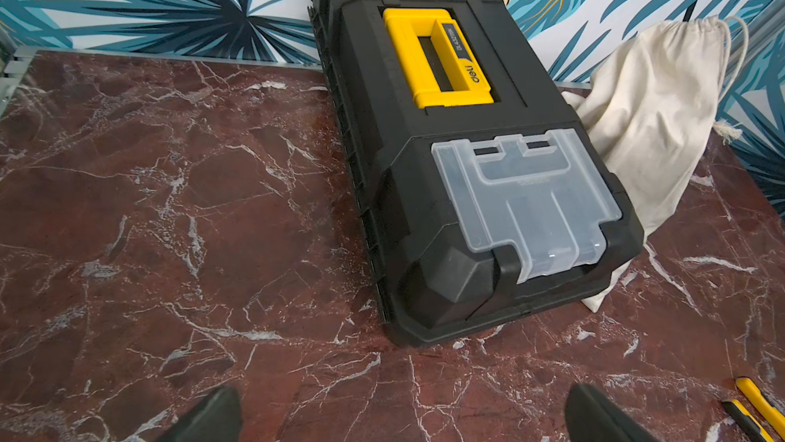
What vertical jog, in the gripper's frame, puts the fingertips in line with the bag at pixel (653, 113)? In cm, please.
Move the gripper 2.5 cm up.
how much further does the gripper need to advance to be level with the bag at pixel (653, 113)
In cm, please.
About 21.8 cm.
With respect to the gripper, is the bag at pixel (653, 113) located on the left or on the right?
For the bag at pixel (653, 113), it's right.
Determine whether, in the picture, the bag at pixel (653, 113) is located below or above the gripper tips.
The bag at pixel (653, 113) appears above the gripper tips in the picture.
